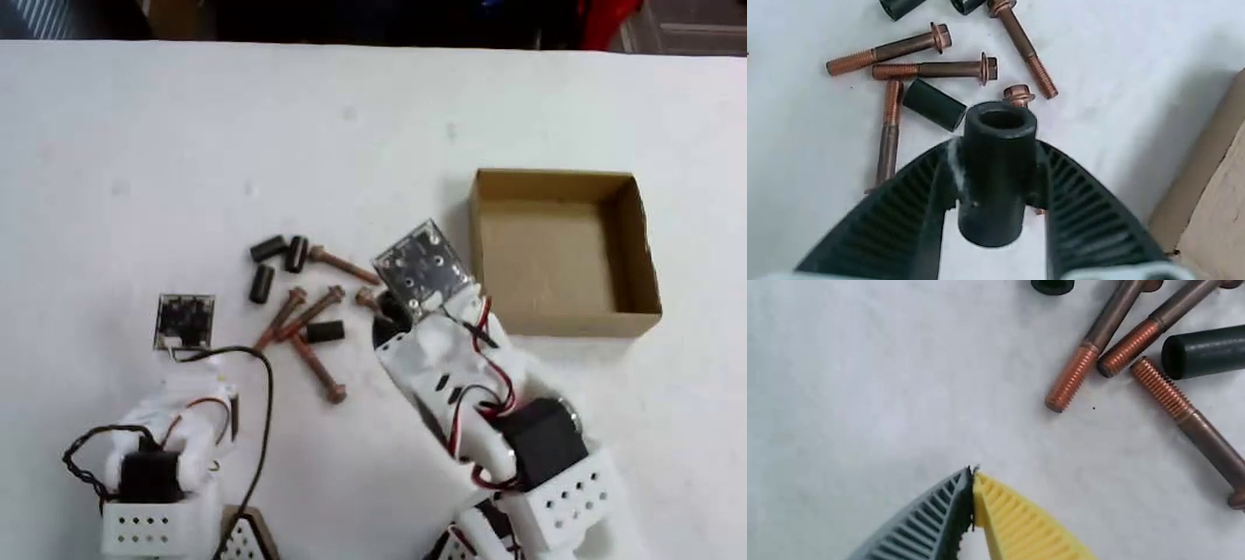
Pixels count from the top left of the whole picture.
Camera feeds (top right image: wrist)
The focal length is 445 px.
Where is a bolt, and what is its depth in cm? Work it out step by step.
Location: (1019, 94)
Edge pixels: (1004, 96), (1034, 96)
Size in the image = 1034 - 1004 = 30 px
Actual size ~ 1.9 cm
Distance = focal length * actual size / size in the image = 445 * 1.9 / 30 = 28.2 cm
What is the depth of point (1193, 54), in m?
0.311
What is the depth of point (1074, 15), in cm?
30.8
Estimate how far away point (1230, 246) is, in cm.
26.8
